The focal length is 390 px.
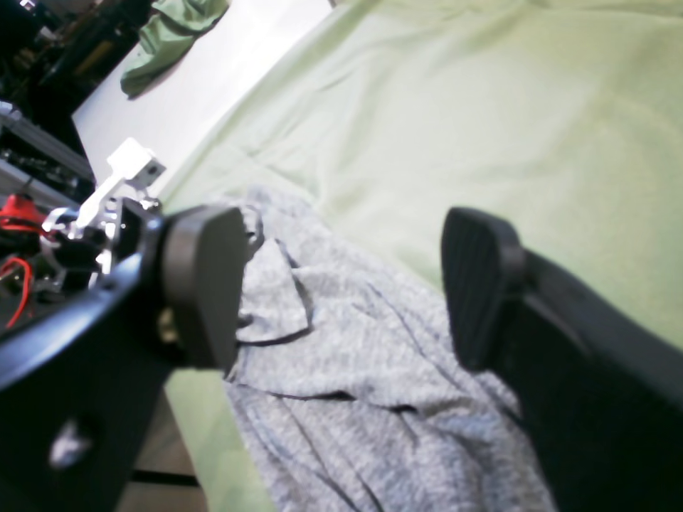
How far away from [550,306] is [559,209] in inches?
7.81

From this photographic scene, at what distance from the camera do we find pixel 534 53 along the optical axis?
0.32m

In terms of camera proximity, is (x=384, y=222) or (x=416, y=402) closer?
(x=416, y=402)

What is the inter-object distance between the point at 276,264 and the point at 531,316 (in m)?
0.26

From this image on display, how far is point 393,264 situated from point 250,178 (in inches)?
9.29

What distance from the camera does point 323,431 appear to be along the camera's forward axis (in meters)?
0.23

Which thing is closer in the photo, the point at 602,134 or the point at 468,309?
the point at 468,309

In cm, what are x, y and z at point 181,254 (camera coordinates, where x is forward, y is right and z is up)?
(7.6, -3.1, 0.0)

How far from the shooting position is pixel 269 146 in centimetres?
46.2

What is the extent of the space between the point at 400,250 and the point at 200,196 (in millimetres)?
308

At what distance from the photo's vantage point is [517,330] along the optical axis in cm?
7.6

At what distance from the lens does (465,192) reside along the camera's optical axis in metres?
0.28

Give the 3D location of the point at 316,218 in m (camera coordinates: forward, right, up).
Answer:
(0.343, -0.022, 0.033)

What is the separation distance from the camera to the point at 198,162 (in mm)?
538

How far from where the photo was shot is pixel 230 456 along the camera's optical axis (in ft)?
0.86

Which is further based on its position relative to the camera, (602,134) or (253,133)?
(253,133)

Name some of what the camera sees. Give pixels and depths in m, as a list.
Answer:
- shirt (344,370): 0.243 m

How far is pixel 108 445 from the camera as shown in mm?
66
